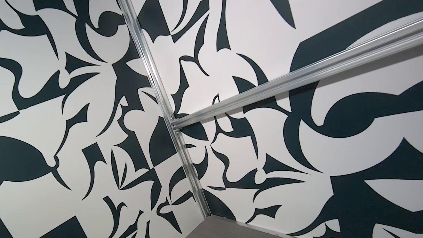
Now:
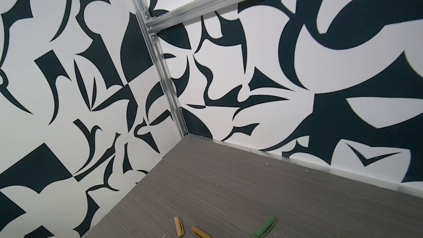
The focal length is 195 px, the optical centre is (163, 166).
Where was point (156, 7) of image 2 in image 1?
[179, 112]
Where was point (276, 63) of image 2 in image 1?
[285, 150]
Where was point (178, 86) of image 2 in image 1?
[199, 170]
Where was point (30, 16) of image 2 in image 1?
[85, 120]
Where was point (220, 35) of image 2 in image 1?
[231, 129]
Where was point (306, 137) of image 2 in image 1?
[335, 221]
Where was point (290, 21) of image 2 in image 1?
[288, 117]
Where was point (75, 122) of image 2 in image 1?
[104, 198]
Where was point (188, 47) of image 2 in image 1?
[206, 139]
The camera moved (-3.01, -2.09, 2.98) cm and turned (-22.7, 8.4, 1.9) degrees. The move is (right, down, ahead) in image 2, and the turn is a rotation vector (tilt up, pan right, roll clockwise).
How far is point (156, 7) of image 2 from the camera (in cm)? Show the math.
Same point in image 1: (179, 112)
Lens distortion: small, but non-square pixels can throw off triangulation
Depth by eye: about 60.3 cm
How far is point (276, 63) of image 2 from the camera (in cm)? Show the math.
Same point in image 1: (285, 150)
Lens distortion: small, but non-square pixels can throw off triangulation
Depth by eye: about 46.4 cm
